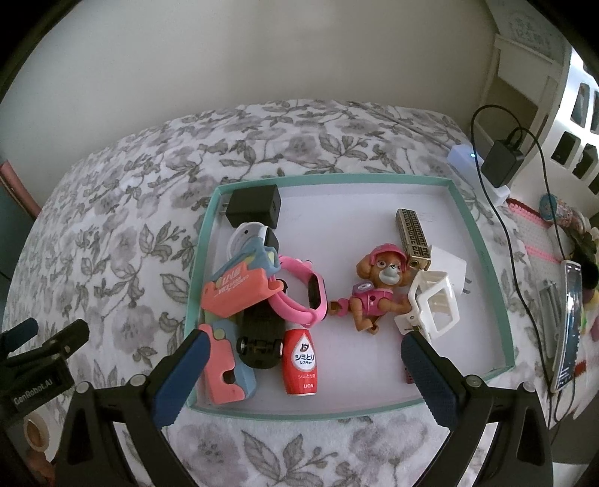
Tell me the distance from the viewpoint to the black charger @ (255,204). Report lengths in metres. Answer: Around 0.225 m.
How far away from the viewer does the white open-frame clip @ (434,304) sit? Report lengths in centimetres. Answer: 17.0 cm from the camera.
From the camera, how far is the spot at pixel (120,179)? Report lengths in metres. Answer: Somewhere near 0.337 m.
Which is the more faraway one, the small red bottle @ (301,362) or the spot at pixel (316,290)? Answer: The spot at pixel (316,290) is further away.
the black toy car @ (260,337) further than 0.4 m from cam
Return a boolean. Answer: false
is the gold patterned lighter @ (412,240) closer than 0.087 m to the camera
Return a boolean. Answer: false
